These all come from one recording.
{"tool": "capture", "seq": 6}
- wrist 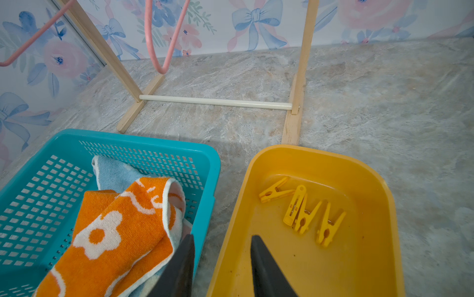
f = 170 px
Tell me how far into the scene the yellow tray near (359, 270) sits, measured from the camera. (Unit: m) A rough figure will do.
~0.20 m
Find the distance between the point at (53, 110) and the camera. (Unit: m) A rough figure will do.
~0.63 m
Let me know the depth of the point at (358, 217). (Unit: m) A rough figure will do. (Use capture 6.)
~0.23 m
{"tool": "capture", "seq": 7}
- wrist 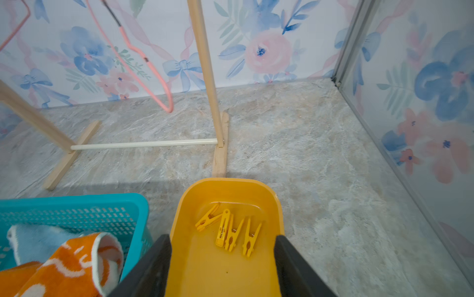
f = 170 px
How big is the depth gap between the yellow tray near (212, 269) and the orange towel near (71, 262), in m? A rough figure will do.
~0.06 m
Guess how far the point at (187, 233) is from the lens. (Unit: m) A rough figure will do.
~0.29 m
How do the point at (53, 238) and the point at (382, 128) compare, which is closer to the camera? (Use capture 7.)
the point at (53, 238)
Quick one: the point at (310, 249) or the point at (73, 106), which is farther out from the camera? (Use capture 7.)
the point at (73, 106)
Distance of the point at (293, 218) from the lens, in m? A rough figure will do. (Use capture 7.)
~0.30 m
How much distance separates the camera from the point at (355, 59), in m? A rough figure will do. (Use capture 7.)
~0.47 m
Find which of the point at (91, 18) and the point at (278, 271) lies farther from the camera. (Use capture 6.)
the point at (91, 18)
